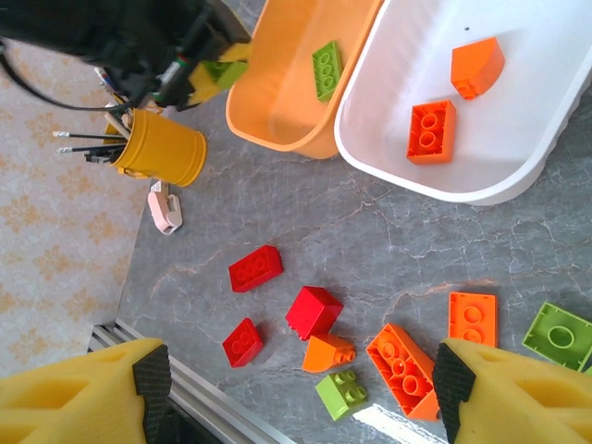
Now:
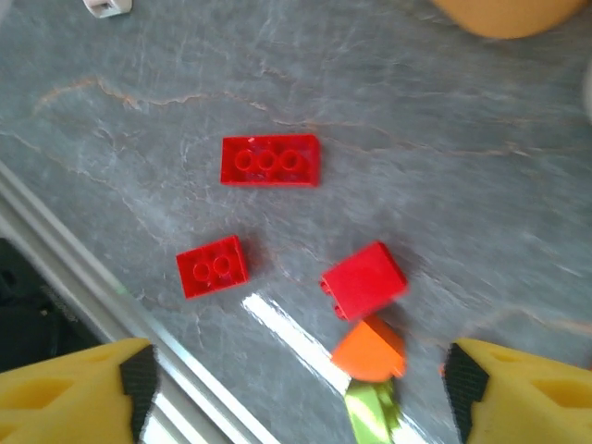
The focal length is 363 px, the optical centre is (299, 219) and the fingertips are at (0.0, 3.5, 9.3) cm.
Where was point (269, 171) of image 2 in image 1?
[252, 274]
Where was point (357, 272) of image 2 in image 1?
[300, 306]
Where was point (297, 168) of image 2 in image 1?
[263, 266]
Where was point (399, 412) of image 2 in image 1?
[357, 390]
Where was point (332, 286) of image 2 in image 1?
[291, 322]
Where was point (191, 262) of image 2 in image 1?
[230, 343]
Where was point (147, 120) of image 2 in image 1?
[200, 276]
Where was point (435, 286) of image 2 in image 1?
[357, 301]
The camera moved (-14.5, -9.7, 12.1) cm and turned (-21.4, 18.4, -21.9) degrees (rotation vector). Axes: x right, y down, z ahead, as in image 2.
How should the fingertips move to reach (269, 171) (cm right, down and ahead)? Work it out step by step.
Match in image 1: (252, 274)
Lens distortion: small
Corrected for the turn = (252, 274) rotated by (21.4, -18.4, 21.9) degrees = (130, 88)
Shift in x = 130 − 269 = -139 px
Pixels from centre = 130 − 299 = -169 px
Depth = (focal length × move right − pixels from centre × move ahead) ÷ shift = (363 × (-14.5) − (-169) × 12.1) ÷ (-139) = (-5263.5 − (-2044.9)) ÷ (-139) = -3218.6 ÷ (-139) = 23.2 cm
Right of the camera = (x − centre x) × depth ÷ focal length = (269 − 299) × 23.2 ÷ 363 = -1.9 cm
Down from the camera = (y − centre y) × depth ÷ focal length = (171 − 219) × 23.2 ÷ 363 = -3.1 cm
From the fingertips = (right, down, depth) − fingertips = (-1.9, -3.1, 23.2) − (0.0, 3.5, 9.3) = (-1.9, -6.6, 13.9) cm
Between the fingers? no
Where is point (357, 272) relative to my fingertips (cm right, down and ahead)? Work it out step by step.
Match in image 1: (300, 306)
Lens distortion: small
Corrected for the turn = (300, 306) rotated by (21.4, -18.4, 21.9) degrees = (174, 142)
Shift in x = 174 − 357 = -183 px
Pixels from centre = 174 − 299 = -125 px
Depth = (focal length × move right − pixels from centre × move ahead) ÷ shift = (363 × (-14.5) − (-125) × 12.1) ÷ (-183) = (-5263.5 − (-1512.5)) ÷ (-183) = -3751 ÷ (-183) = 20.5 cm
Right of the camera = (x − centre x) × depth ÷ focal length = (357 − 299) × 20.5 ÷ 363 = 3.3 cm
Down from the camera = (y − centre y) × depth ÷ focal length = (272 − 219) × 20.5 ÷ 363 = 3.0 cm
From the fingertips = (right, down, depth) − fingertips = (3.3, 3.0, 20.5) − (0.0, 3.5, 9.3) = (3.3, -0.5, 11.2) cm
Between the fingers? no
